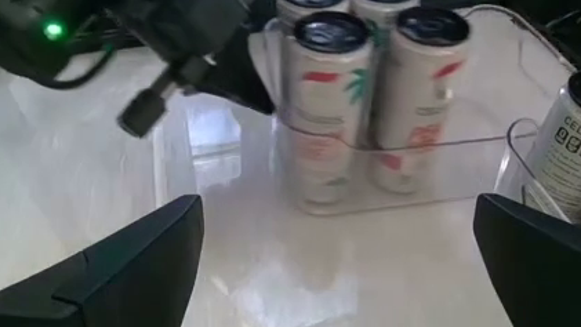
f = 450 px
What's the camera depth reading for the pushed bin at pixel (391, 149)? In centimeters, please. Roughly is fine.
37cm
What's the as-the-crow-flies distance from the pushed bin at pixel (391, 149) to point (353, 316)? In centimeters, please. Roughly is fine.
14cm
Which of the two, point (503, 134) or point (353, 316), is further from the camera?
Point (503, 134)
